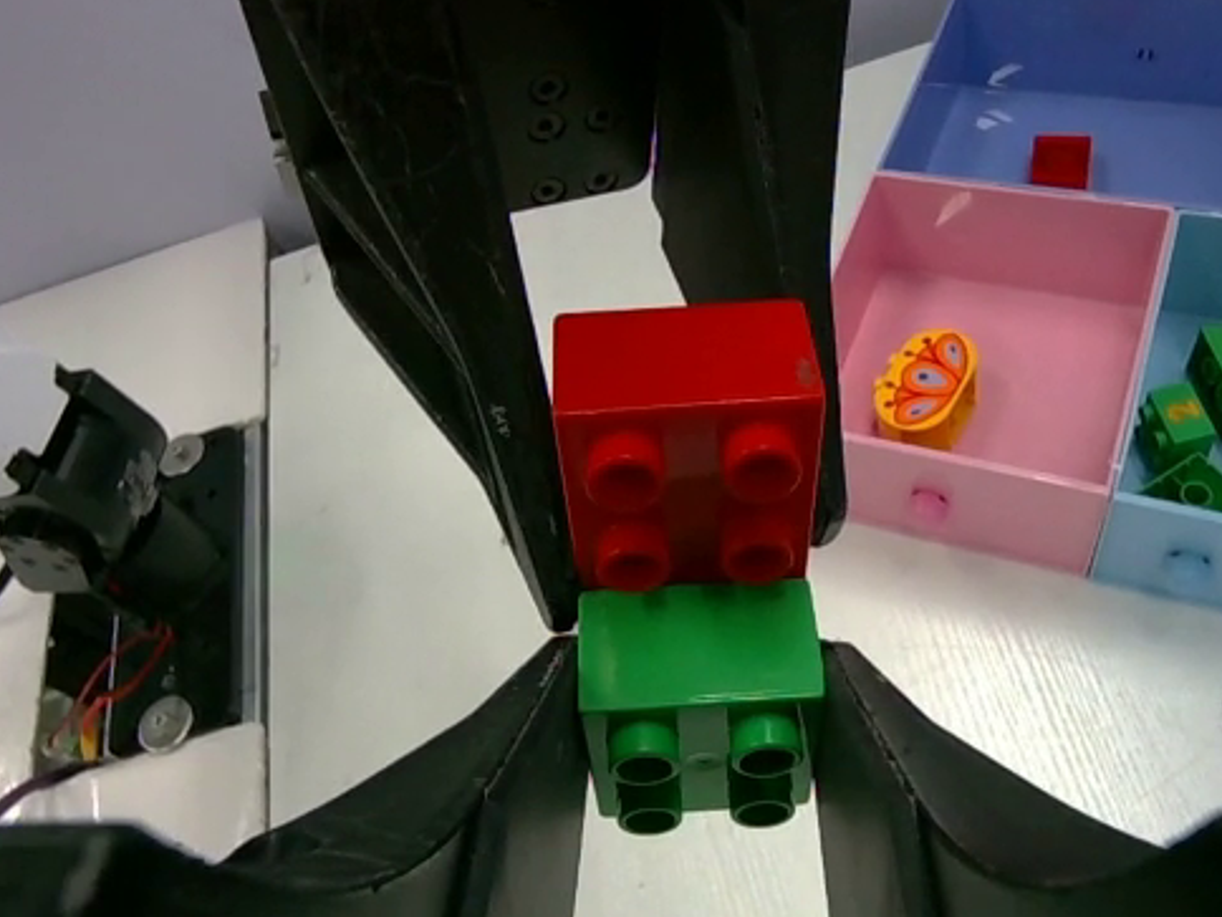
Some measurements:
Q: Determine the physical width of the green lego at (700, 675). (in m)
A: The green lego at (700, 675): about 0.030 m.
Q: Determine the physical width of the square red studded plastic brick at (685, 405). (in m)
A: The square red studded plastic brick at (685, 405): about 0.030 m.
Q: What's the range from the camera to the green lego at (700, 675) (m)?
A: 0.127 m, roughly.
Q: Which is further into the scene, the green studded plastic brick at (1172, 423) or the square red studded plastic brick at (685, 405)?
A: My answer is the green studded plastic brick.
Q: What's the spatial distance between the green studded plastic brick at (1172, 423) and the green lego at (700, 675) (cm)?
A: roughly 39.0 cm
